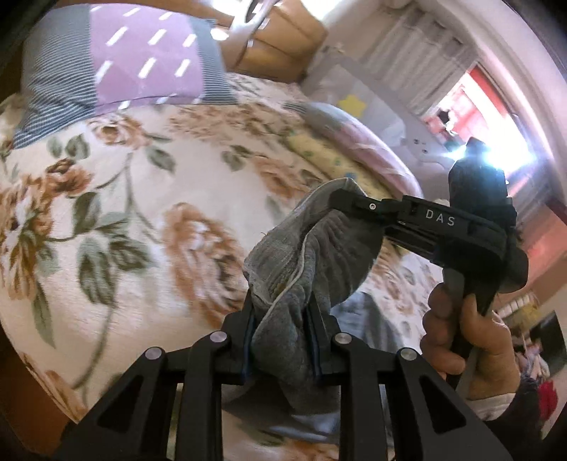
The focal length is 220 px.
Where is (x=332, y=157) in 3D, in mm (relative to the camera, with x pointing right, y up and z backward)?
(142, 227, -560)

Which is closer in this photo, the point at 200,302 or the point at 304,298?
the point at 304,298

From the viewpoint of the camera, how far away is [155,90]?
32.9 cm

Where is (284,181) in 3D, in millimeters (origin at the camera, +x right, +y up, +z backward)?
(8, 128, -464)

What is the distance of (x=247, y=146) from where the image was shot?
0.466 m

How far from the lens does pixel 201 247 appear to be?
254mm

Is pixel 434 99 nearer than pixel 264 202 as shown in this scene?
No

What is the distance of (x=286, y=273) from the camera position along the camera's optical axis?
4.69 inches

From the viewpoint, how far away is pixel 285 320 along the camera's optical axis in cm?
9.3

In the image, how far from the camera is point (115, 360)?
0.405ft

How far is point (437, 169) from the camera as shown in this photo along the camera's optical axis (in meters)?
1.289

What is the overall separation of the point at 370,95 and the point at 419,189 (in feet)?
3.600

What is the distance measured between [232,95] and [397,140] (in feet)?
4.297

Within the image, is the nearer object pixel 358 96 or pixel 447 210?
pixel 447 210

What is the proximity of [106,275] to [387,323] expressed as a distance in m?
0.415

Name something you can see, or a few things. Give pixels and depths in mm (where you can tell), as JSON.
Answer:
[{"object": "cream floral blanket", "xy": [117, 220], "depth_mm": 198}, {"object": "grey pants", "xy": [308, 255]}]

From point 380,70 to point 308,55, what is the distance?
0.995 metres

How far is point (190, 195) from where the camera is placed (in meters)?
0.291
